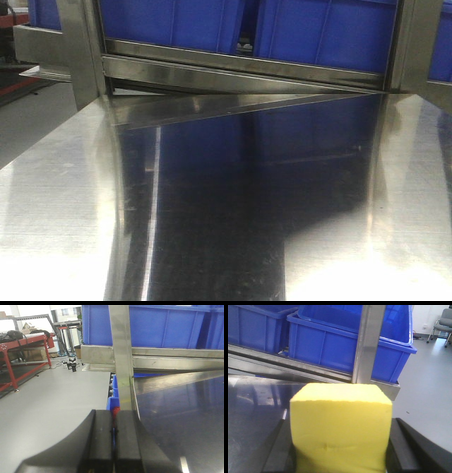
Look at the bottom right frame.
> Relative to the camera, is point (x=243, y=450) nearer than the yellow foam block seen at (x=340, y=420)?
No.
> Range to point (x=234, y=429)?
39.4 cm.
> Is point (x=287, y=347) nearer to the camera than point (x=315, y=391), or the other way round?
Point (x=315, y=391).
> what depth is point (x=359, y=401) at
7.9 cm.
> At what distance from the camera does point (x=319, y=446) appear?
8.6 cm.
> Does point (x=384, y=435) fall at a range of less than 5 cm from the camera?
No.
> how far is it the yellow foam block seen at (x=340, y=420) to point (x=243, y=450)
35.2 cm.
